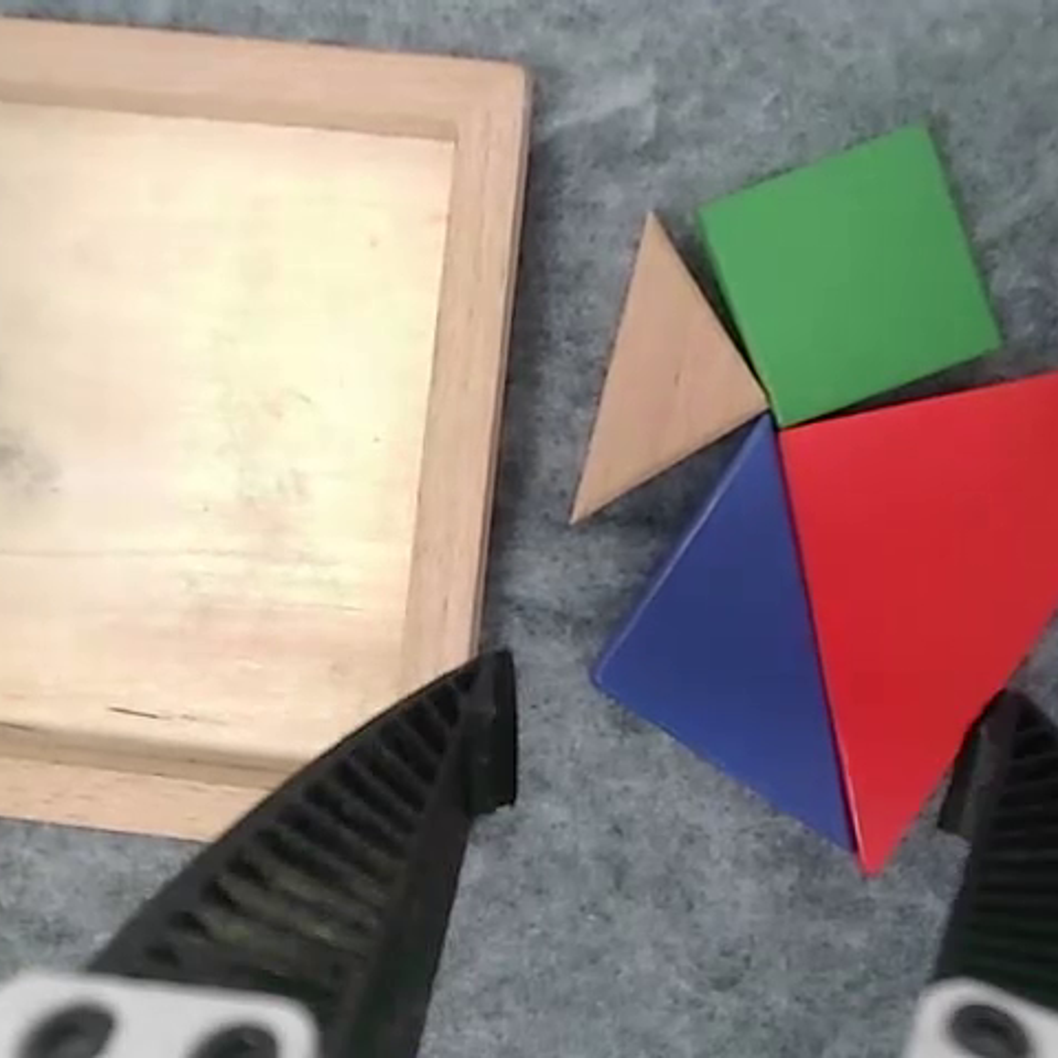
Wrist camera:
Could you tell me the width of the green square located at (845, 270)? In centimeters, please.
Looks like 3.6 centimeters.
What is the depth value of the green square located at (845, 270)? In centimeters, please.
14.8 centimeters, roughly.
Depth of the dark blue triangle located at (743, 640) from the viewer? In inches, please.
Roughly 5.9 inches from the viewpoint.
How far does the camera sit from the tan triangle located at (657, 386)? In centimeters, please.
The depth is 15.1 centimeters.
